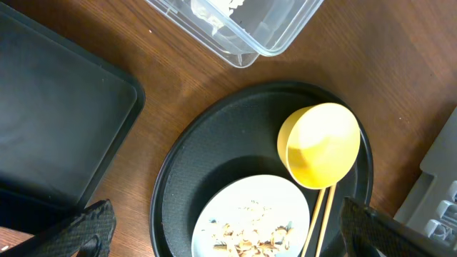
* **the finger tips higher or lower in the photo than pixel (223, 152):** Lower.
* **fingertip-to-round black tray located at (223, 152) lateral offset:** Left by 0.8 cm.
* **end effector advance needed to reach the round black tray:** 20.3 cm.
